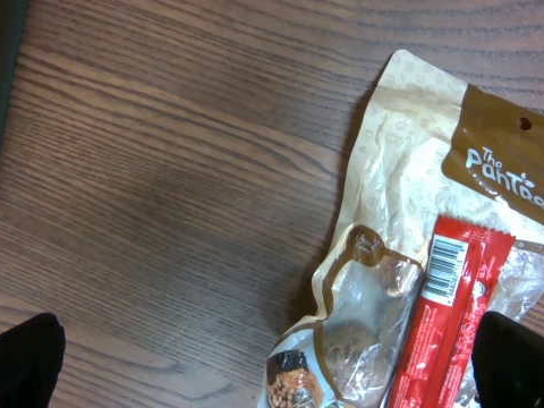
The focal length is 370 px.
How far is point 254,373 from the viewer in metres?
0.24

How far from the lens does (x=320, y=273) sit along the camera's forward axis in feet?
0.71

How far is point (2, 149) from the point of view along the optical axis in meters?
0.23

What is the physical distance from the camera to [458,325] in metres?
0.18

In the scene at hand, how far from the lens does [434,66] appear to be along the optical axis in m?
0.20

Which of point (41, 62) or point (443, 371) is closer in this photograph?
point (443, 371)

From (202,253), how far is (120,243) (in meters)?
0.05

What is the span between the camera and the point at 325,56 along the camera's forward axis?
209 mm

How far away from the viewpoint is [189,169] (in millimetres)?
223

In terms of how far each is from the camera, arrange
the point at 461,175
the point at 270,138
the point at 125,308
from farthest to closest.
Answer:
the point at 125,308 → the point at 270,138 → the point at 461,175

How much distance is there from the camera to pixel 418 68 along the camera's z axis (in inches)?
8.07

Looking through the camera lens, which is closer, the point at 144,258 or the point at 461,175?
the point at 461,175

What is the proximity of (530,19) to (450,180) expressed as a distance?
0.328 feet

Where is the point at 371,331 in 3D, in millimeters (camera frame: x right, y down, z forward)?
(54, 69, 202)

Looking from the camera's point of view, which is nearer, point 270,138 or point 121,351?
point 270,138

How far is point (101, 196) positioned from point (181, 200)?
0.05 meters

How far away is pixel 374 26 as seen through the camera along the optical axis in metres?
0.20

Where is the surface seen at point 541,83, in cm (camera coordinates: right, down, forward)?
(14.6, -6.6, 20.3)

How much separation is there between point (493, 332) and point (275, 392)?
0.475ft

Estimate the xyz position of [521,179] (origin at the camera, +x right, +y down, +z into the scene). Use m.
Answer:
(0.126, -0.012, 0.188)

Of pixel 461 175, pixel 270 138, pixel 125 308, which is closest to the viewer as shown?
pixel 461 175

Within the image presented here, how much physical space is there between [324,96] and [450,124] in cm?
6.8

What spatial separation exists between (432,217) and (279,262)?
90mm
